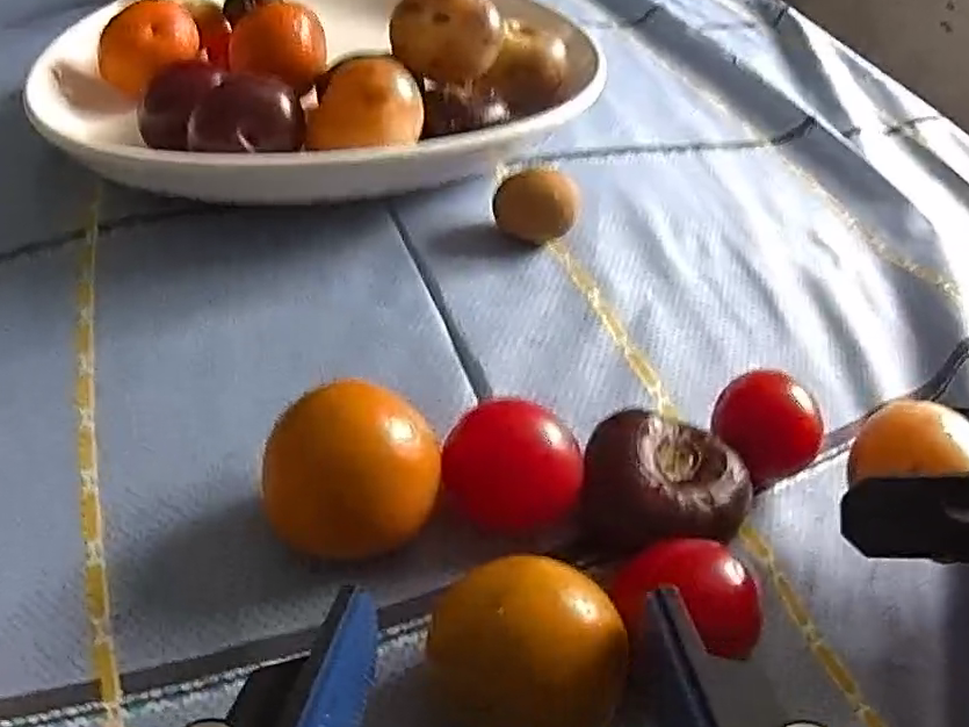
Q1. If this photo were rotated a quarter turn anticlockwise, which part would the white bowl located at [73, 107] end up in, bottom or top?
A1. Bottom

Q2. Would it be wrong to say the part of the white bowl located at [73, 107] is in the left half of the picture?
A2. No

